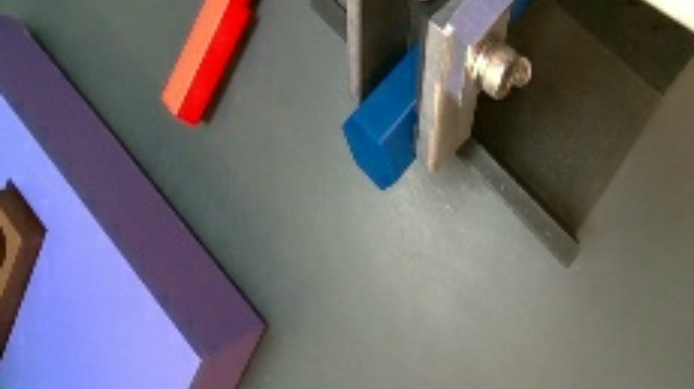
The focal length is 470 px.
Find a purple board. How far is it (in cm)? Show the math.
Position in the image: (131, 345)
Endpoints: (25, 301), (245, 301)
Apparent size = 245 - 25 = 220 px
Physical size ≈ 11.0 cm
Depth = focal length · physical size / apparent size = 470 · 11.0 / 220 = 23.5 cm
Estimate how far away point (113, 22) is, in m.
0.28
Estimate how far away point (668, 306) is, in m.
0.19
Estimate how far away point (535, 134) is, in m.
0.20
